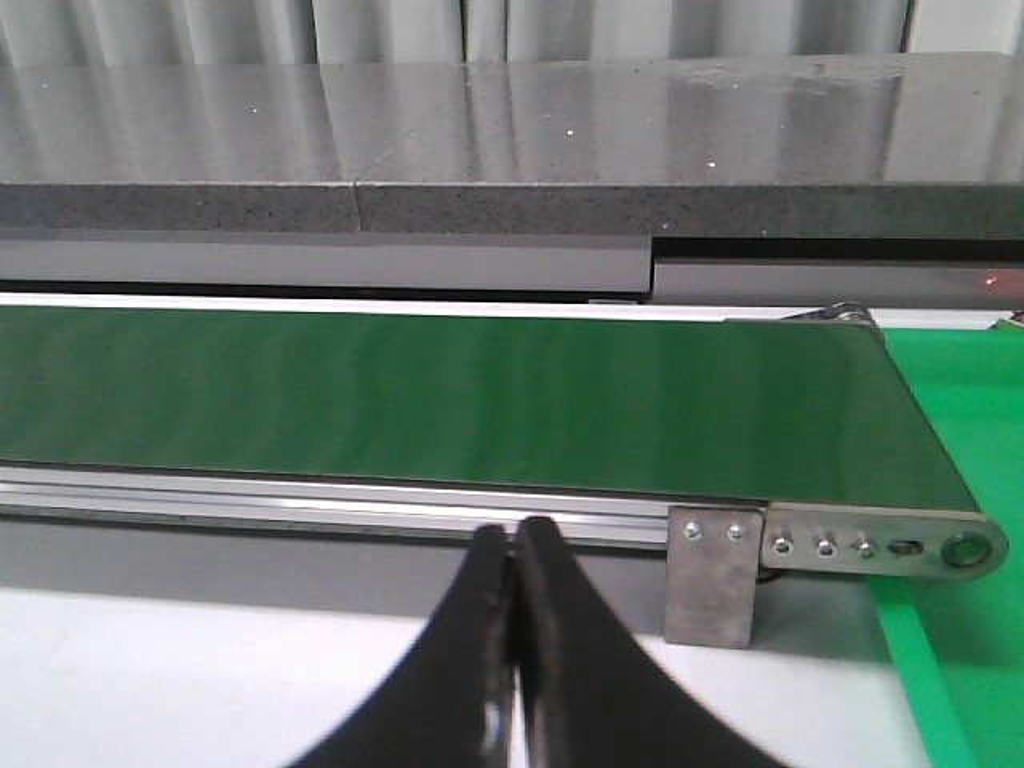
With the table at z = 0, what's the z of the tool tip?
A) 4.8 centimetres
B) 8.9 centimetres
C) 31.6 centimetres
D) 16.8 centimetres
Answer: D
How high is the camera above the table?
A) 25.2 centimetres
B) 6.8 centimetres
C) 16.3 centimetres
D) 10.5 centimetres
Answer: A
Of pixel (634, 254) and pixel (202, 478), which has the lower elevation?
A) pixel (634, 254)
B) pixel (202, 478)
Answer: A
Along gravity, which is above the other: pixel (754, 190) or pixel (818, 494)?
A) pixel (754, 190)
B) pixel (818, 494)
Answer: A
